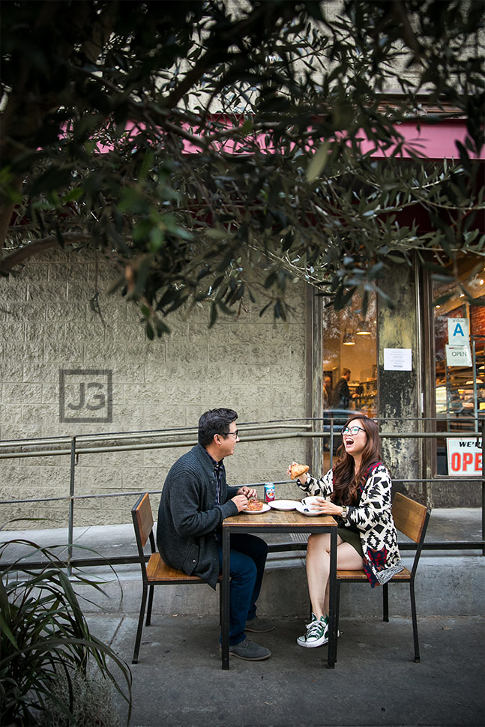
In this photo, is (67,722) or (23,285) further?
(23,285)

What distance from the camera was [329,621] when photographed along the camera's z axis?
3.27 meters

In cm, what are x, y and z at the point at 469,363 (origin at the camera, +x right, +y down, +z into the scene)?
(245, 0, 614)

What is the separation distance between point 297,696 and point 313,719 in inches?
8.5

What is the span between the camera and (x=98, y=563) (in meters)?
4.03

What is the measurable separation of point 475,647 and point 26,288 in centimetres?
492

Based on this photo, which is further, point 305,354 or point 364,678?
point 305,354

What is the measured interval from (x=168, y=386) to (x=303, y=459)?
1571mm

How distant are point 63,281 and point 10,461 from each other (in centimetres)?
186

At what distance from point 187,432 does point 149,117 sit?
4228mm

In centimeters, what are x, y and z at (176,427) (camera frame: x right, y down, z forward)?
(-66, 65, 573)

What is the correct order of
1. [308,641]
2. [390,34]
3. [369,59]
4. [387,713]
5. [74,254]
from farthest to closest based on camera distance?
[74,254]
[308,641]
[387,713]
[369,59]
[390,34]

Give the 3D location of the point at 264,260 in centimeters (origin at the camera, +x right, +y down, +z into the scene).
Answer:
(17, -81, 450)

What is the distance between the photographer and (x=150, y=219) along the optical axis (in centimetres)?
113

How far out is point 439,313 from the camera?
6254mm

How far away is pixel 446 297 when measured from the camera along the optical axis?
5.08ft

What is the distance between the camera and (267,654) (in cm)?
337

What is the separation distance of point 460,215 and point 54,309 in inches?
186

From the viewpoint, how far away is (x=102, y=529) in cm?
544

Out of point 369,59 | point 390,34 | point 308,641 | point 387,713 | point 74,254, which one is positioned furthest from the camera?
point 74,254

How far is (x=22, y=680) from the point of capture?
2.43 meters

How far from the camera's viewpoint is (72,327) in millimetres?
5730

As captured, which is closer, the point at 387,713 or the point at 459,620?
the point at 387,713
